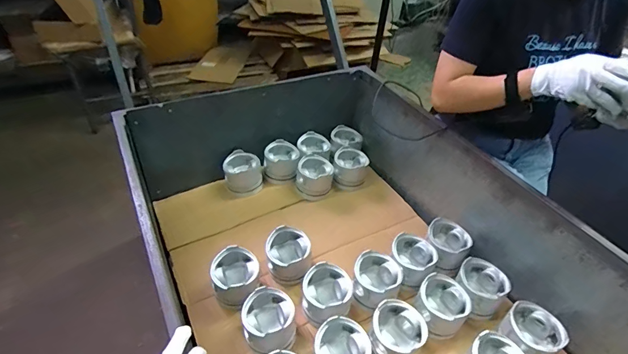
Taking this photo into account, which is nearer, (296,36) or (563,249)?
(563,249)

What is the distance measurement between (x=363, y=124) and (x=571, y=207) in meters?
0.856

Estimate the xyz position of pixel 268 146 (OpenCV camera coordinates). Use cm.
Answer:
(-13.3, -9.0, 110.4)

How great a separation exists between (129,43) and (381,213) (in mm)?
1380

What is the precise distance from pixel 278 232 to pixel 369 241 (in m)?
0.272

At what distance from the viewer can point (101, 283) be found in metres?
1.288

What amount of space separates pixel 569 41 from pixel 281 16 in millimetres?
1656

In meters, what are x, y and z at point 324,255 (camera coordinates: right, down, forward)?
(0.027, 0.199, 0.947)

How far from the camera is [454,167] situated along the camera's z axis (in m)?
0.926

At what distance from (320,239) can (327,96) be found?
1.398 ft

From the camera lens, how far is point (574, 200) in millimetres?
1377

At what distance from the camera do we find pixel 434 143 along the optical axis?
0.958 meters

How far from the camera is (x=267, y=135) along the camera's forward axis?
108.1cm

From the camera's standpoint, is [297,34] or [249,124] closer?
[249,124]

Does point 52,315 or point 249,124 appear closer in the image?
point 249,124

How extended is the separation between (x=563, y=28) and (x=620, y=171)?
75.8 cm

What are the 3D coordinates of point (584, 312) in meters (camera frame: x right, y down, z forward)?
(0.535, 0.268, 0.741)

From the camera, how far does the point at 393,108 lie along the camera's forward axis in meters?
1.063

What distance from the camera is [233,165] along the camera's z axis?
108.0cm

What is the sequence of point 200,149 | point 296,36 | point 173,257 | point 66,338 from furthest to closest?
point 296,36 → point 66,338 → point 200,149 → point 173,257

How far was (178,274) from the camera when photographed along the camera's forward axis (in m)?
0.888

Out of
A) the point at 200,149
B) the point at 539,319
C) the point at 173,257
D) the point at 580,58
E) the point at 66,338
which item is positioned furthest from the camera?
the point at 66,338

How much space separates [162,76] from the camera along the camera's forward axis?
2266mm
